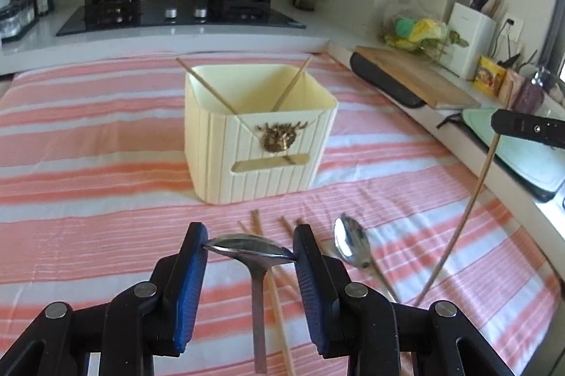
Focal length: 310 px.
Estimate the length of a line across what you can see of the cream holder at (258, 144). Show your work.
Actual span ≈ 18.0 cm
Opposite edges: (260, 63), (260, 198)
Span in pixels = 198 - 63 = 135 px
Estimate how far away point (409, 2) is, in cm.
87.4
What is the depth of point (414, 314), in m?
0.070
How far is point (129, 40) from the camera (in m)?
0.654
